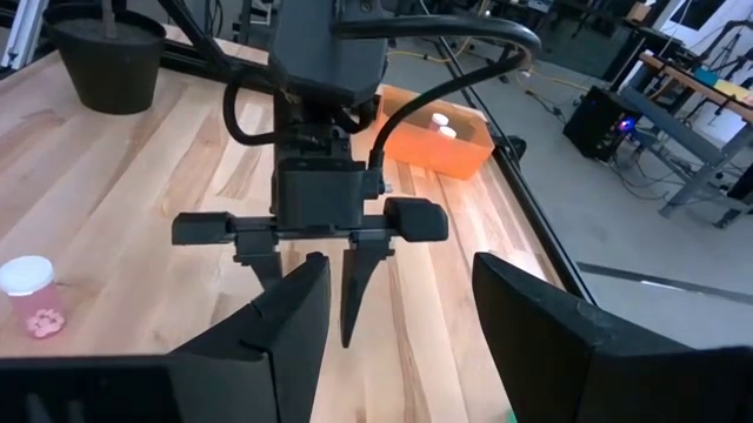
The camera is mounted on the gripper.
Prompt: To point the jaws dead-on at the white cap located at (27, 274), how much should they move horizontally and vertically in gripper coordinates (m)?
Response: 0.227 left and 0.067 down

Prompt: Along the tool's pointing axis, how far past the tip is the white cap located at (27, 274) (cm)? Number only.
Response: 11.0

